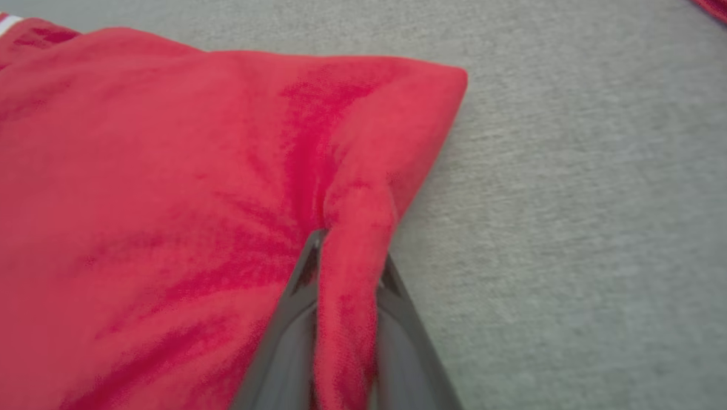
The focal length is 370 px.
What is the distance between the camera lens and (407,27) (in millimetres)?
152

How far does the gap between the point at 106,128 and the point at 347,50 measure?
0.315ft

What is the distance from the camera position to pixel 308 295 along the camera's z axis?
0.074 metres

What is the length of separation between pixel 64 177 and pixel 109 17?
14.7cm

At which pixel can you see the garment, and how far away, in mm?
[81, 242], 101 mm

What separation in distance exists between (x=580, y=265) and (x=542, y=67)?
2.81 inches

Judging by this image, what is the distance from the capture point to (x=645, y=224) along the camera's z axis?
99mm

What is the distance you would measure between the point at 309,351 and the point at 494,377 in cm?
4.7

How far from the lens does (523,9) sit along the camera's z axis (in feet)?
0.486

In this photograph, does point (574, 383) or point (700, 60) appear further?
point (700, 60)

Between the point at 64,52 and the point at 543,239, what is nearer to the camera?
the point at 543,239

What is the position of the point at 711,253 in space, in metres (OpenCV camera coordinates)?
(0.086, 0.012, 0.094)

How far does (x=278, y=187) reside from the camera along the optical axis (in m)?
0.106

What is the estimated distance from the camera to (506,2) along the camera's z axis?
0.152 meters

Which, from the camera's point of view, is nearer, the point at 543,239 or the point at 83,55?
the point at 543,239

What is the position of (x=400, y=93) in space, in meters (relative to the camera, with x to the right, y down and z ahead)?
(0.011, -0.033, 0.111)

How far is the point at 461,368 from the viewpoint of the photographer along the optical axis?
8.8cm

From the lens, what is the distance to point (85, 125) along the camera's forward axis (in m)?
0.124
